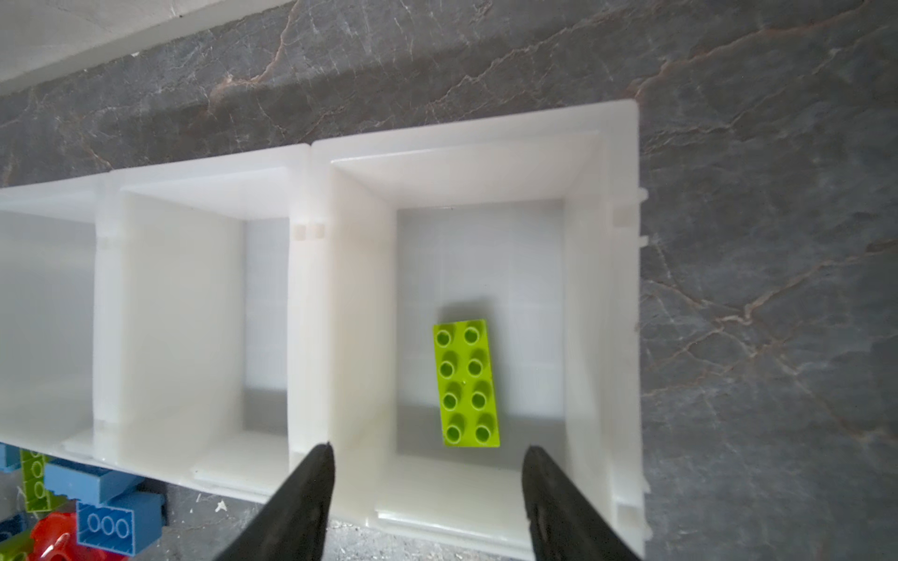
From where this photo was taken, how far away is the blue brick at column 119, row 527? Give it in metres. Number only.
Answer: 0.240
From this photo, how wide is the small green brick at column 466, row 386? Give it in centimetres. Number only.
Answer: 2.9
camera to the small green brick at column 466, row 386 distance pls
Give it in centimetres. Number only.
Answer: 16.9
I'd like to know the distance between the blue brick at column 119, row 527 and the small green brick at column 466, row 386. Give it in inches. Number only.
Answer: 11.6
